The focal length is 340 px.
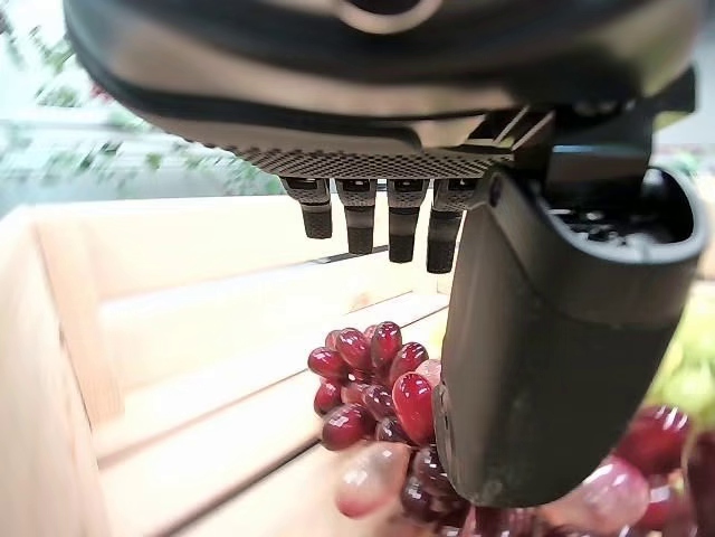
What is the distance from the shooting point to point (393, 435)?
158 mm

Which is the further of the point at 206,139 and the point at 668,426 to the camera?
the point at 668,426

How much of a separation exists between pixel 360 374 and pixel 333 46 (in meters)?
0.197

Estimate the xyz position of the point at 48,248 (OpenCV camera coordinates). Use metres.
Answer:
(-0.195, -0.018, 0.202)

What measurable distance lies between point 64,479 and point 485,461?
14.9cm

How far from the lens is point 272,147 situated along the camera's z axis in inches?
2.63

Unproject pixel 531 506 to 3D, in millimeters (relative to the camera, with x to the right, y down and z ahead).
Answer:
(36, 52, 78)

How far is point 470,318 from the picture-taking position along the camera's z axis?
0.071m

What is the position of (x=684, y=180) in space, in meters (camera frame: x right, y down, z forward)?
(0.050, -0.016, 0.056)

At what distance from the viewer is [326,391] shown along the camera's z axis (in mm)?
227

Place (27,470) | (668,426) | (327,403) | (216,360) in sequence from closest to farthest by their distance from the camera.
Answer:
(27,470) → (668,426) → (327,403) → (216,360)

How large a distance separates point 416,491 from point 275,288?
229 mm

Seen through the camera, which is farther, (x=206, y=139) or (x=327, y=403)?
(x=327, y=403)

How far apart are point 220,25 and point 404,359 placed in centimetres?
17.6

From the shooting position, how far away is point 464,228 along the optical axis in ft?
0.238

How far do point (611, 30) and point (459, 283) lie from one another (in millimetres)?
47

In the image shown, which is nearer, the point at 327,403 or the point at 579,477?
the point at 579,477

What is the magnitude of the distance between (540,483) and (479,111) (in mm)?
76

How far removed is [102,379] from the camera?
22.6 centimetres

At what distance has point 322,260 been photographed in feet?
1.177

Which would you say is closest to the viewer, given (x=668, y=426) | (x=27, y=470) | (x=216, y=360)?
(x=27, y=470)

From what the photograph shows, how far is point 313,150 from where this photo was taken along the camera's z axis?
6.8cm

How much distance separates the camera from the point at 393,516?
151 millimetres
